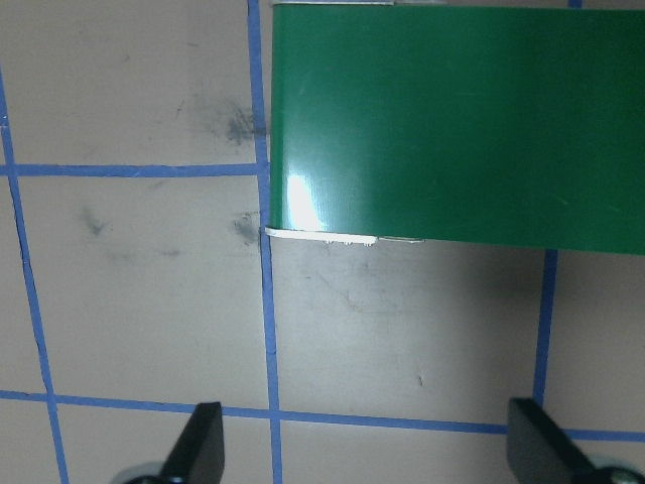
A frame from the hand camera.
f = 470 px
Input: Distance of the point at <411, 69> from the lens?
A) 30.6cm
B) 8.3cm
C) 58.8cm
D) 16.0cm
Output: A
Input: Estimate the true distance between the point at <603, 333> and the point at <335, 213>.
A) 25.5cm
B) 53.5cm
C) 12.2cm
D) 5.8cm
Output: A
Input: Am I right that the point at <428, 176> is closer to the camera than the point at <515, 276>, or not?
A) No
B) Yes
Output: B
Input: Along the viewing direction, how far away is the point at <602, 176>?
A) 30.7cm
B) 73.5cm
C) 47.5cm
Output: A
